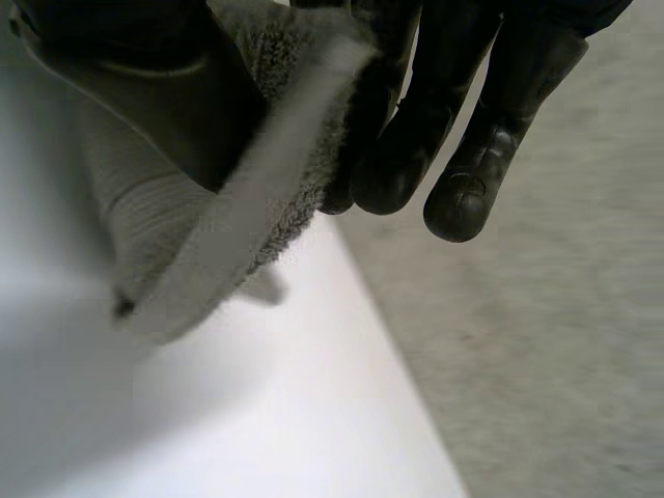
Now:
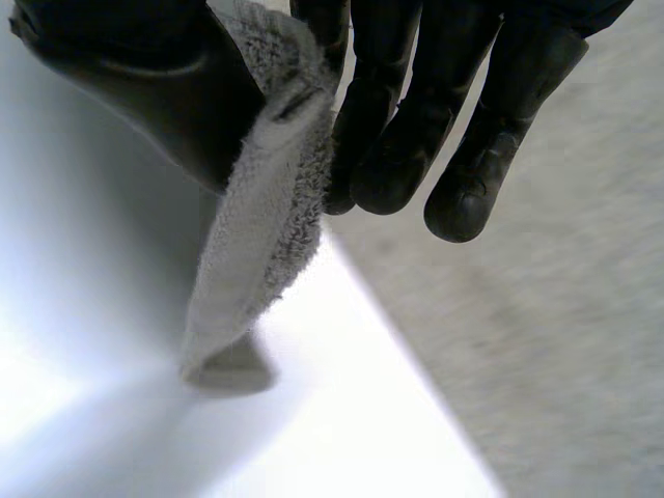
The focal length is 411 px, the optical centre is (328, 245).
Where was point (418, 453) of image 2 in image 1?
[399, 436]
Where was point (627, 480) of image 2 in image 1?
[585, 480]
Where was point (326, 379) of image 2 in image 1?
[325, 343]
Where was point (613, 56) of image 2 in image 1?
[622, 87]
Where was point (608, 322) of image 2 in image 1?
[588, 326]
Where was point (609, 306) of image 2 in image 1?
[591, 311]
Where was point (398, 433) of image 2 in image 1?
[384, 412]
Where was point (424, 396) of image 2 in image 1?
[403, 385]
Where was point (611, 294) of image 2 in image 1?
[594, 300]
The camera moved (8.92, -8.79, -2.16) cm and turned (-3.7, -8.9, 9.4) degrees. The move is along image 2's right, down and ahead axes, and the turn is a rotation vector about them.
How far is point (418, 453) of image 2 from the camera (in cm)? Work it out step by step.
Same point in image 1: (399, 436)
Lens distortion: small
Without the rotation = (399, 436) rotated by (3.7, 8.9, -9.4) degrees = (493, 393)
Parallax in x = 493 - 418 = 75 px
Pixels from centre = 493 - 328 = 165 px
Depth = (focal length * move right - pixels from centre * move ahead) / parallax = (411 * 8.92 - 165 * (-2.16)) / 75 = (3666.12 - (-356.4)) / 75 = 4022.52 / 75 = 53.6 cm
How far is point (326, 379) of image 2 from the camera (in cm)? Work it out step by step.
Same point in image 1: (325, 343)
Lens distortion: small
Without the rotation = (325, 343) rotated by (3.7, 8.9, -9.4) degrees = (403, 310)
Parallax in x = 403 - 326 = 77 px
Pixels from centre = 403 - 328 = 75 px
Depth = (focal length * move right - pixels from centre * move ahead) / parallax = (411 * 8.92 - 75 * (-2.16)) / 77 = (3666.12 - (-162)) / 77 = 3828.12 / 77 = 49.7 cm
